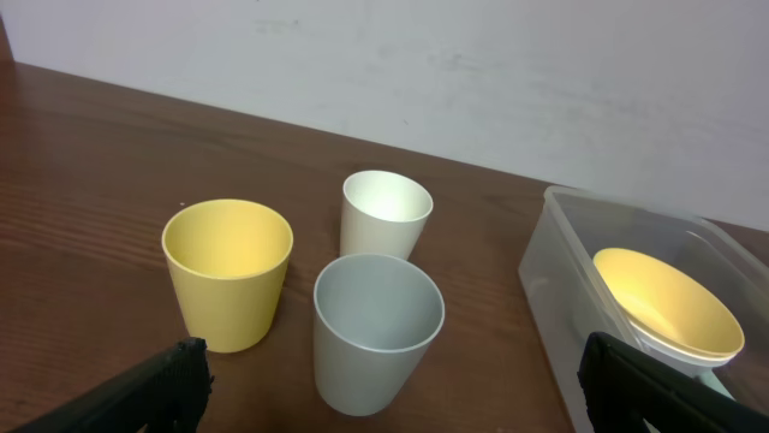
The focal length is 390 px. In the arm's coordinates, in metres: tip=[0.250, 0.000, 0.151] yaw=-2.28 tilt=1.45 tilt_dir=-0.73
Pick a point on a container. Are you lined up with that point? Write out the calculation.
Container: pixel (555, 283)
Going straight down, the gripper lands: below the image
Offset right in the image ≈ 0.168 m
Offset up in the image ≈ 0.179 m
Image right, in the arm's axes = (cos(yaw), sin(yaw)) = (cos(-2.28), sin(-2.28)) = (-0.651, -0.759)
Image up, in the arm's axes = (-sin(yaw), cos(yaw)) = (0.759, -0.651)
Move = offset right * image right + offset up * image up = 0.168 * (-0.651, -0.759) + 0.179 * (0.759, -0.651) = (0.026, -0.244) m
Goal = tip + move = (0.250, 0.000) + (0.026, -0.244) = (0.276, -0.244) m
Distance to move = sqrt(0.026^2 + (-0.244)^2) = 0.245 m
Lined up (within 0.02 m)? 0.245 >= 0.02, so no
